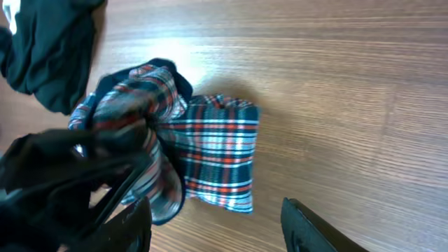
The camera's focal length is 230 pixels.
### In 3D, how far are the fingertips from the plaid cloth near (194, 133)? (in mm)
around 159 millimeters

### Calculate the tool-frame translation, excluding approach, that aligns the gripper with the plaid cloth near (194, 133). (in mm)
left 30 millimeters, down 40 millimeters

